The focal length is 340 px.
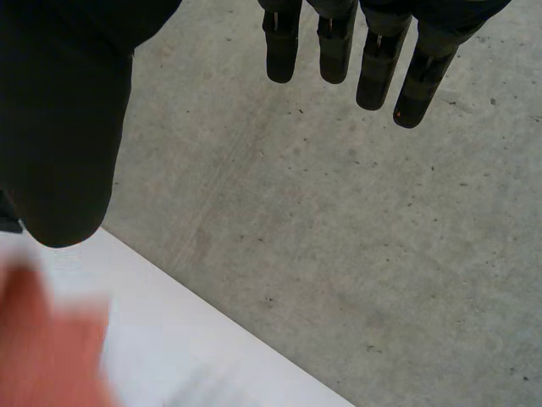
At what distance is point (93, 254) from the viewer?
23.79 inches

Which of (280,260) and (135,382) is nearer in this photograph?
(135,382)

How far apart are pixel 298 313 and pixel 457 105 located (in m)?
0.48

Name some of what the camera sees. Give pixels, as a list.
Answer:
- orange cloth [43,339]

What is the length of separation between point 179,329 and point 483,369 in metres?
0.52

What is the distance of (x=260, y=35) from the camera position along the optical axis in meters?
0.68

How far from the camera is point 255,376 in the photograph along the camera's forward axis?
524mm

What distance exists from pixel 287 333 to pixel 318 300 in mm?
90

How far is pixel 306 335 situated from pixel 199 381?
0.25m

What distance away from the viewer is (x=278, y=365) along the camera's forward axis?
59.7 cm

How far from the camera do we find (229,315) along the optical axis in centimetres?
67.1

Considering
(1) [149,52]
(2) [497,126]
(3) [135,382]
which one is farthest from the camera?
(1) [149,52]

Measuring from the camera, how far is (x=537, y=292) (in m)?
0.55

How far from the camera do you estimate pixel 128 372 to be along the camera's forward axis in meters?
0.39

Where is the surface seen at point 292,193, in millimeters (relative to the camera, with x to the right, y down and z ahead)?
(48, -14, 652)

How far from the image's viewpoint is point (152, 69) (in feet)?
2.39

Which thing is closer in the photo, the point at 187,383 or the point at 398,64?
the point at 187,383

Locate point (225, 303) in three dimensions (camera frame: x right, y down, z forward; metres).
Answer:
(-0.086, 0.209, 0.674)
